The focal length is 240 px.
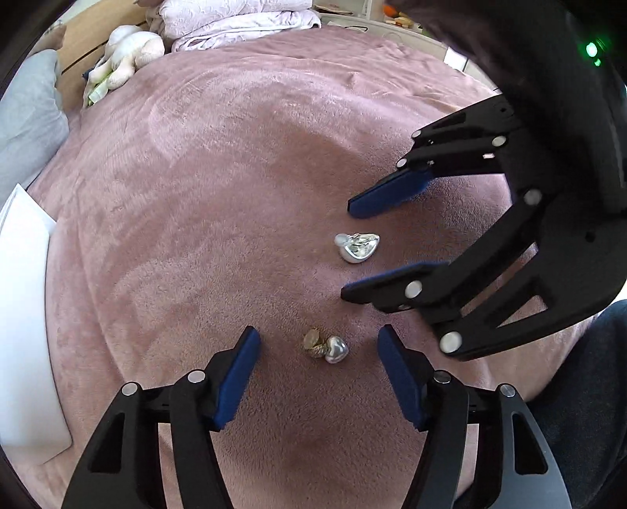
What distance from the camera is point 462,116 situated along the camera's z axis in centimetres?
10.0

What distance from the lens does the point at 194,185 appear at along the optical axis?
15.7cm

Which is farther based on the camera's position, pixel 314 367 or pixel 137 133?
pixel 137 133

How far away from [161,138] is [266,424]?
0.894 ft

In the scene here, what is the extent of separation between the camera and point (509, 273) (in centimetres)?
12.4

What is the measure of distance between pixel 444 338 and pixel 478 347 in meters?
0.01

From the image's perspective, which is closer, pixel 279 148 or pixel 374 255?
pixel 374 255

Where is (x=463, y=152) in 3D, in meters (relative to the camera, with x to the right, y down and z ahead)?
(0.072, -0.058, 0.091)

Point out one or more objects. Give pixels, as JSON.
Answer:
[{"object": "grey pillow", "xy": [28, 117]}]

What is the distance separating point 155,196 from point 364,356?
188 mm

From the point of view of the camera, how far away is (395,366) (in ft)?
0.28

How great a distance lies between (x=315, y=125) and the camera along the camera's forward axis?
0.17 meters

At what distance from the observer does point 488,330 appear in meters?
0.06

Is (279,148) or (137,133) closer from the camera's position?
(279,148)

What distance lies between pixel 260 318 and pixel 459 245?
0.12 metres

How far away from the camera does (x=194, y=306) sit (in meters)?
0.12

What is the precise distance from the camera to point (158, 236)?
14.1 centimetres

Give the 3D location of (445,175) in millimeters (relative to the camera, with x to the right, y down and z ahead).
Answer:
(72, -53, 112)
